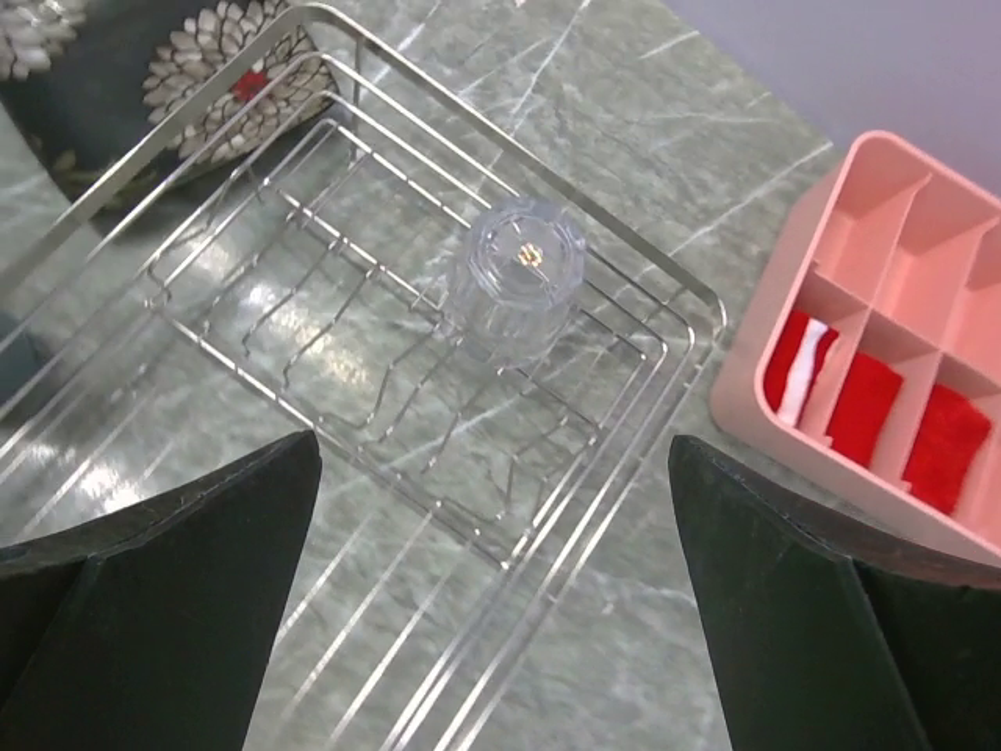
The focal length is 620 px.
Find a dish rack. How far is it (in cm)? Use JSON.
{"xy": [247, 324], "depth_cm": 41.2}
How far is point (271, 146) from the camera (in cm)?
43.6
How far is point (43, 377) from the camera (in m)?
0.38
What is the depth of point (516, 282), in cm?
33.0
